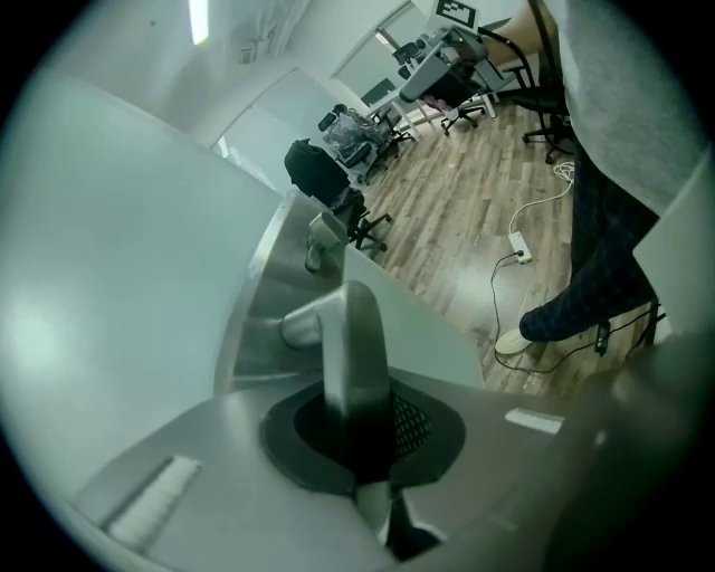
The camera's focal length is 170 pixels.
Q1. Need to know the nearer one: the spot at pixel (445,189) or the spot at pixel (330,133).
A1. I'd say the spot at pixel (445,189).

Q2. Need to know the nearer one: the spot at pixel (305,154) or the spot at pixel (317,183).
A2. I'd say the spot at pixel (305,154).

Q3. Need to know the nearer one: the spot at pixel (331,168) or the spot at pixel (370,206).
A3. I'd say the spot at pixel (331,168).

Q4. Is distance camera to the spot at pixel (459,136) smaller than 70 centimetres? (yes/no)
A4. No.

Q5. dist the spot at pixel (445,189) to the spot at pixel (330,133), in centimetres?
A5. Best guess: 206 centimetres.

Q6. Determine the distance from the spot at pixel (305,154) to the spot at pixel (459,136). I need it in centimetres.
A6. Roughly 171 centimetres in a straight line.

